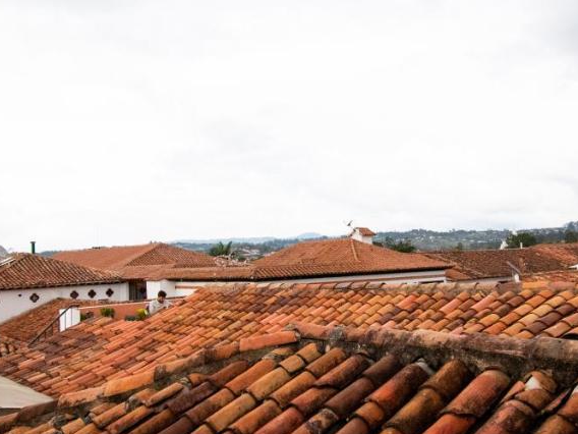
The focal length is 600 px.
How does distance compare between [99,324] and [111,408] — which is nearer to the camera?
[111,408]

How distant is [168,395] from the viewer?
4.03 meters

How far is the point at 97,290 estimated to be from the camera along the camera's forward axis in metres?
38.0

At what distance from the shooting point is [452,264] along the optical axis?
4129 centimetres

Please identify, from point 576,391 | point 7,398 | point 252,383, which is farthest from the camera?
point 7,398

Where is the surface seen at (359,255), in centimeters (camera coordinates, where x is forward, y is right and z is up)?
(2757, 318, -177)

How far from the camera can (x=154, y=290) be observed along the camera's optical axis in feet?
108

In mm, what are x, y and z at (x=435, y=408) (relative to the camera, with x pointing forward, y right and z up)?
(3047, 729, -964)

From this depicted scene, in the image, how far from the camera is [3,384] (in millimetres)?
8819

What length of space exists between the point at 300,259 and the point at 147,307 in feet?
36.3

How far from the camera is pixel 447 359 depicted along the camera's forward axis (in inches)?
137

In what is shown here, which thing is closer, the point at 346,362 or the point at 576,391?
the point at 576,391

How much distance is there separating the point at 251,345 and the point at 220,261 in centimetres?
4532

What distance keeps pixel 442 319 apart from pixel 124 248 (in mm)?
52233

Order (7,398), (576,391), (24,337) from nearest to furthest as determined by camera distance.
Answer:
(576,391)
(7,398)
(24,337)

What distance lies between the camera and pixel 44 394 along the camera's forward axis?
29.2ft

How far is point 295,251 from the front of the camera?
3149cm

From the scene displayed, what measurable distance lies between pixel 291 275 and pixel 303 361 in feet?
67.9

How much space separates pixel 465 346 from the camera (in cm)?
346

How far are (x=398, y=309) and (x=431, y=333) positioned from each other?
5720 millimetres

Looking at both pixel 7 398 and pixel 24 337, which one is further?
pixel 24 337

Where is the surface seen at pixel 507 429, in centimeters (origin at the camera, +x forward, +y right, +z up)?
(258, 92, -90)

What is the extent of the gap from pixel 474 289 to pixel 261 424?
677 cm
